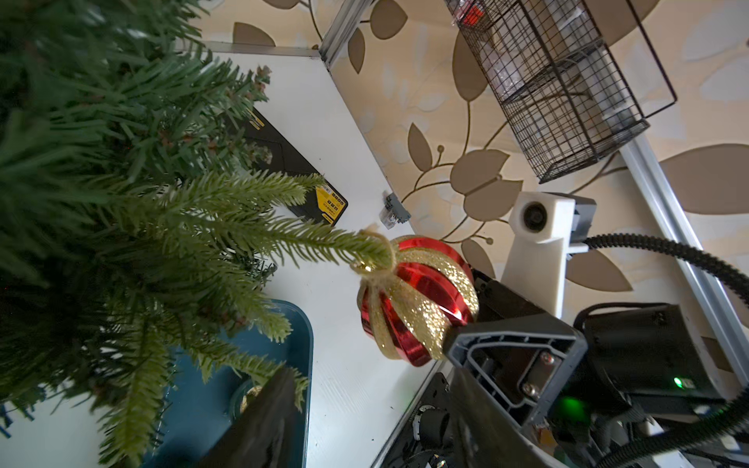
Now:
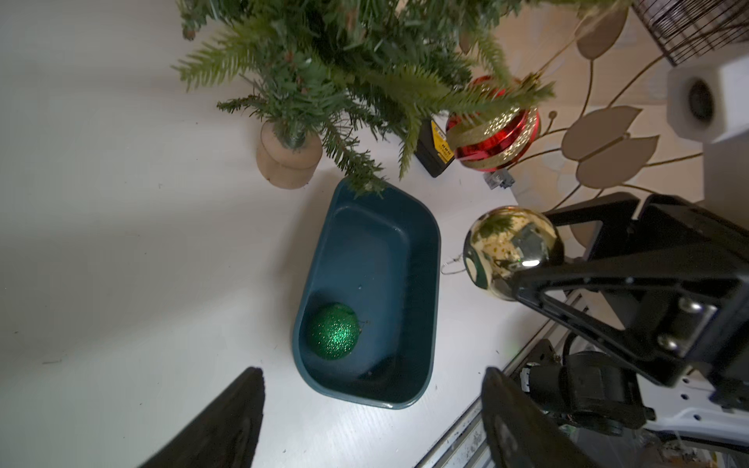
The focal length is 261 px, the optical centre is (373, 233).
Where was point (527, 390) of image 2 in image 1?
[419, 438]
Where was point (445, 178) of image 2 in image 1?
hidden
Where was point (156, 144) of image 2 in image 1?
out of view
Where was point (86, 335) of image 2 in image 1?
out of view
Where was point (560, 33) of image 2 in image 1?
[440, 69]
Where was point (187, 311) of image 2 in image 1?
out of view
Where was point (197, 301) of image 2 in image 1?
out of view
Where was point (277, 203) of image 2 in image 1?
hidden
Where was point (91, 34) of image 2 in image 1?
out of view
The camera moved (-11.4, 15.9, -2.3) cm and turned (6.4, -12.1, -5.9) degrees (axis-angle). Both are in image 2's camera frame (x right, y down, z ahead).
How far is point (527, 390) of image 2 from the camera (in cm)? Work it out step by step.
In image 1: (419, 438)
Lens distortion: small, but non-square pixels can throw off triangulation
Depth ≈ 41.6 cm
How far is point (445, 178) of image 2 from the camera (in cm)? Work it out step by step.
In image 1: hidden, so can't triangulate
Depth ≈ 52.6 cm
